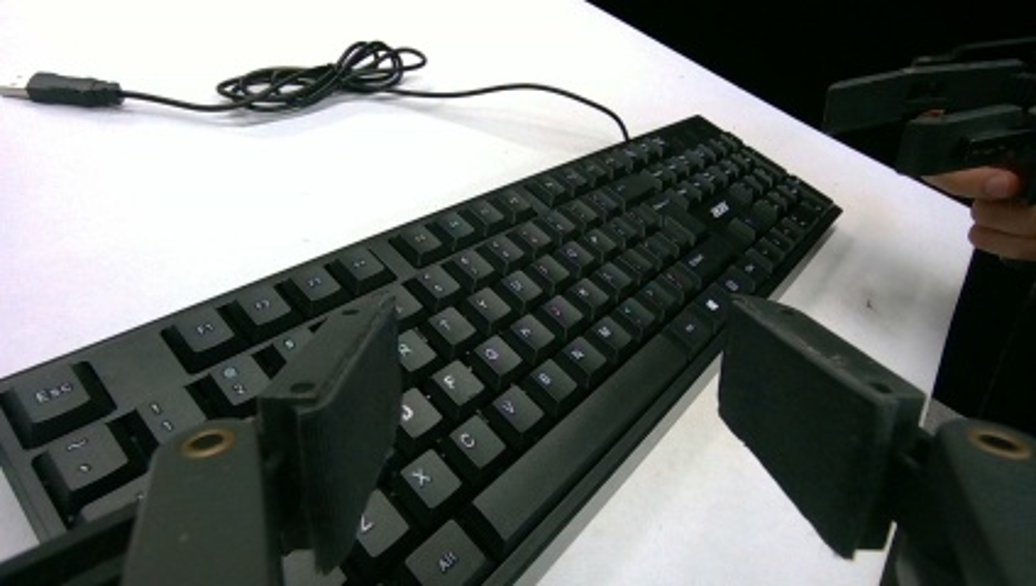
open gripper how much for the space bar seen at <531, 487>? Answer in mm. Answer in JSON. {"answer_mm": 16}
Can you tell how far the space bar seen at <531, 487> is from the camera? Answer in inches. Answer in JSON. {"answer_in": 6.2}
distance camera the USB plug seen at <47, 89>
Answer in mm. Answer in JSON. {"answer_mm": 241}
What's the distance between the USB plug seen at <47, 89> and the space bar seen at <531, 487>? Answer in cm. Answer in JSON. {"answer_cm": 27.9}
